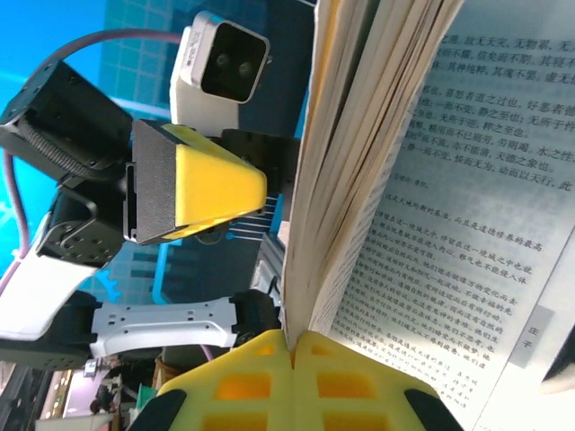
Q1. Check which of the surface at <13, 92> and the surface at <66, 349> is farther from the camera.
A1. the surface at <13, 92>

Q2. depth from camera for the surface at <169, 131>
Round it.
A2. approx. 16 centimeters

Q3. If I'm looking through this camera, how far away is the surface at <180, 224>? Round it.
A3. approx. 15 centimeters

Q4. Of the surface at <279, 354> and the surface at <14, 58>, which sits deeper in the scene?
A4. the surface at <14, 58>

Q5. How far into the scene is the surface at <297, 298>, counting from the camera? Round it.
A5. approx. 9 centimeters

